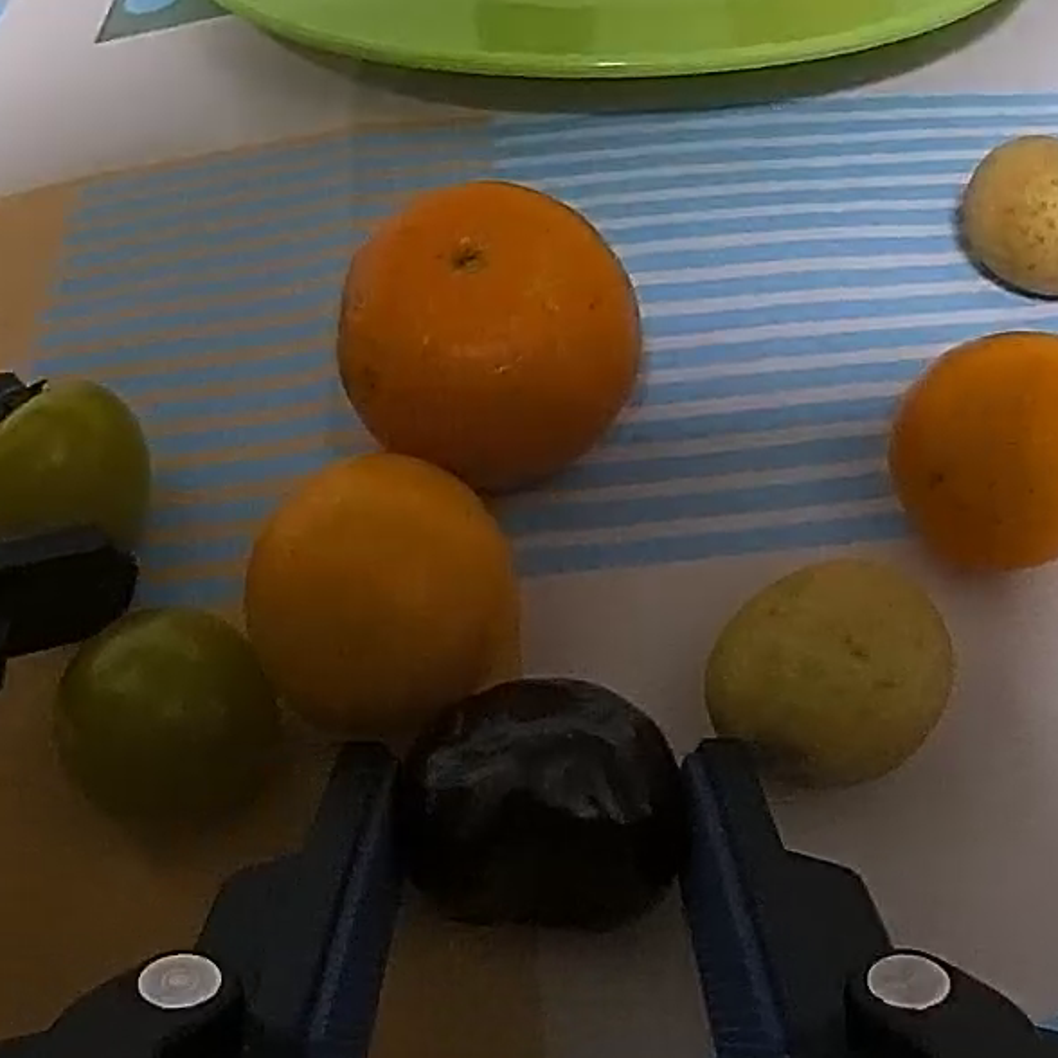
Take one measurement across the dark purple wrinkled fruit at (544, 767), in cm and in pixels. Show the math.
Physical size ≈ 2.7 cm
Edges: (544, 679), (544, 927)
Apparent size = 927 - 679 = 248 px
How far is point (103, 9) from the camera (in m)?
0.253
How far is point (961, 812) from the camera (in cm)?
12.7
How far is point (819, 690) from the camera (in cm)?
11.5
